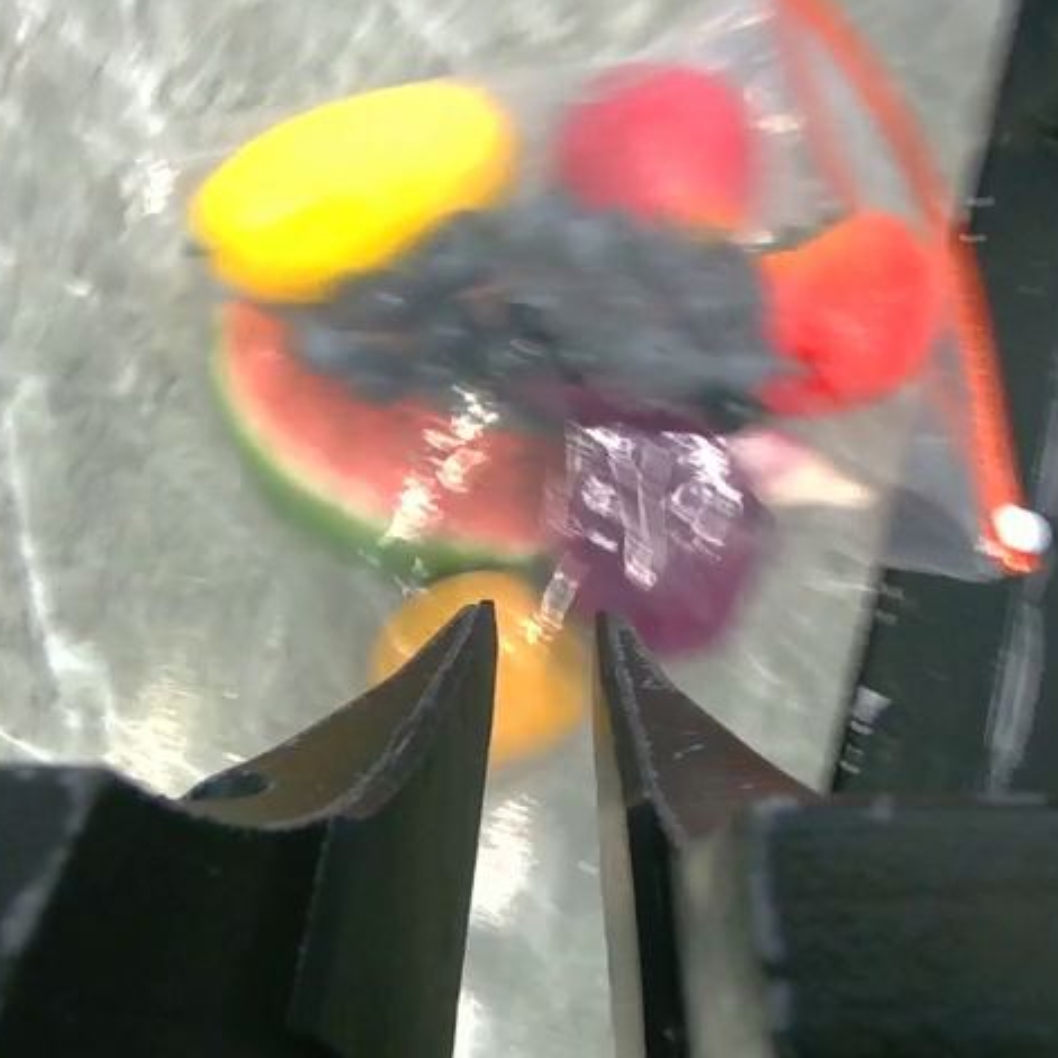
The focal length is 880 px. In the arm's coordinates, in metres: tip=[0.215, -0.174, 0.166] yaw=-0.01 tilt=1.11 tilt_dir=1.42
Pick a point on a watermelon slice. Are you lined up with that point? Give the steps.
Watermelon slice: at (347, 441)
Spot straight below the gripper: (439, 669)
Gap right in the picture ≈ -0.035 m
Gap up in the picture ≈ 0.067 m
Picture right, in the arm's axes = (cos(yaw), sin(yaw)) = (cos(-0.01), sin(-0.01)) = (1.000, -0.010)
Picture up, in the arm's axes = (-sin(yaw), cos(yaw)) = (0.010, 1.000)
Move = gap right * picture right + gap up * picture up = -0.035 * (1.000, -0.010) + 0.067 * (0.010, 1.000) = (-0.034, 0.067) m
New position = tip + move = (0.215, -0.174) + (-0.034, 0.067) = (0.181, -0.107) m
Distance to move = sqrt((-0.034)^2 + 0.067^2) = 0.075 m
Lined up (within 0.02 m)? 0.075 >= 0.02, so no
